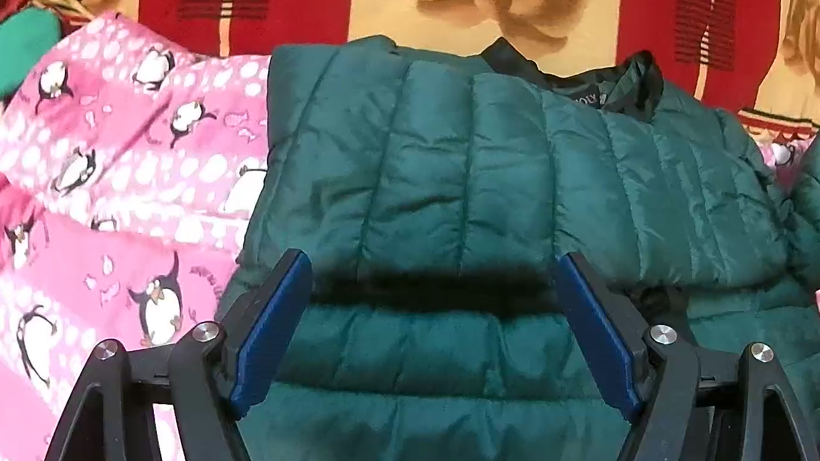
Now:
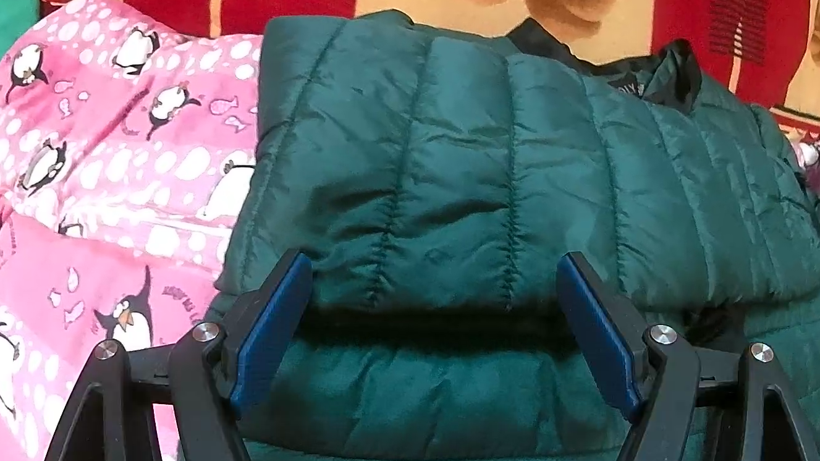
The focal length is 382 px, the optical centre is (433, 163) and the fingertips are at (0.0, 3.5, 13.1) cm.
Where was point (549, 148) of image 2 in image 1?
[501, 153]
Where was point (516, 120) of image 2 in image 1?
[475, 131]
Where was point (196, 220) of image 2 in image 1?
[217, 214]
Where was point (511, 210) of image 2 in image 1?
[465, 202]
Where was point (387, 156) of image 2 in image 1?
[370, 160]
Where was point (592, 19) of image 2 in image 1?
[559, 36]
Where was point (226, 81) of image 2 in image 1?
[237, 97]
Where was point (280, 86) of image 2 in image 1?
[285, 107]
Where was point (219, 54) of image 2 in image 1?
[230, 73]
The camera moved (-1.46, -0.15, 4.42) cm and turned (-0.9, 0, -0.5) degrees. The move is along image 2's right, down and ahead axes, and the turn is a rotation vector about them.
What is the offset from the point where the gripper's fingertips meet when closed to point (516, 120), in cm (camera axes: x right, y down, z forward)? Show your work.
Match in image 1: (475, 131)
Lens distortion: small
With the camera's turn undone = (475, 131) rotated by (0.9, 0, 0.5) degrees = (475, 125)
Shift in x = 475 − 516 = -41 px
Pixels from centre = 475 − 433 = 42 px
Depth = (focal length × move right − pixels from centre × move ahead) / shift = (382 × (-1.46) − 42 × 4.42) / (-41) = (-557.72 − 185.64) / (-41) = -743.36 / (-41) = 18.1 cm
Right of the camera = (x − centre x) × depth / focal length = (516 − 433) × 18.1 / 382 = 3.9 cm
Down from the camera = (y − centre y) × depth / focal length = (120 − 163) × 18.1 / 382 = -2.0 cm
Offset = (right, down, depth) − fingertips = (3.9, -2.0, 18.1) − (0.0, 3.5, 13.1) = (3.9, -5.5, 5.0) cm
Would the fingertips close on that exact spot? no
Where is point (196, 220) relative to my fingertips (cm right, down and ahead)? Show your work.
Match in image 1: (217, 214)
Lens distortion: too large to triangulate
Depth by eye ≈ 16.3 cm
Right of the camera ≈ -11.9 cm
Down from the camera ≈ 2.8 cm
Offset = (right, down, depth) − fingertips = (-11.9, 2.8, 16.3) − (0.0, 3.5, 13.1) = (-11.9, -0.7, 3.2) cm
Would the fingertips close on that exact spot? no
